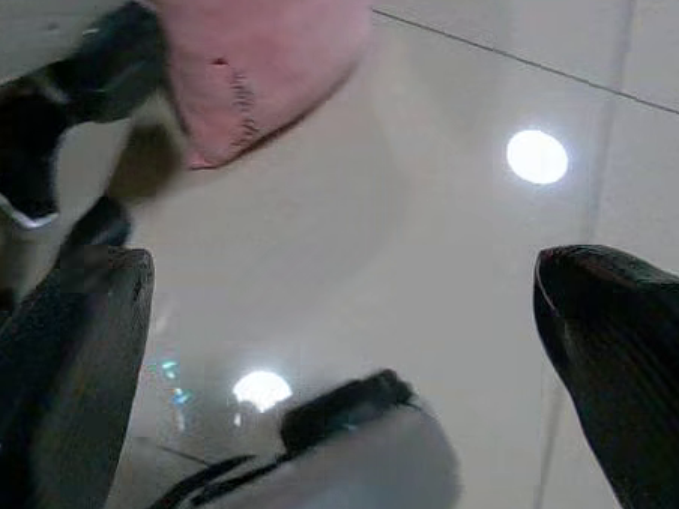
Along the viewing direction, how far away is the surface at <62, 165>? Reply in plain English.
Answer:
The depth is 16.9 in.
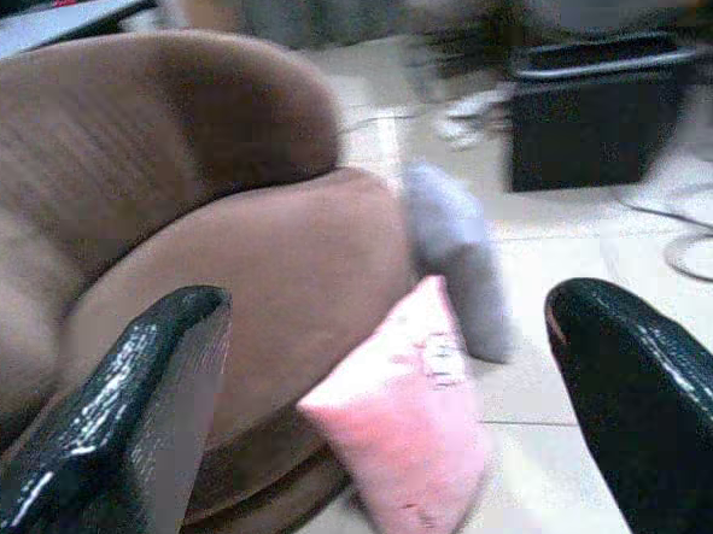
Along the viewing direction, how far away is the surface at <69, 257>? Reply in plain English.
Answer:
The depth is 33.2 in.
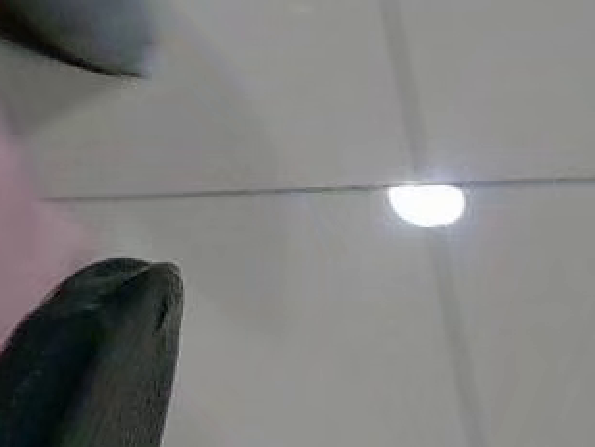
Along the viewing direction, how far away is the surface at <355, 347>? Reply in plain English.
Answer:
The depth is 25.8 in.
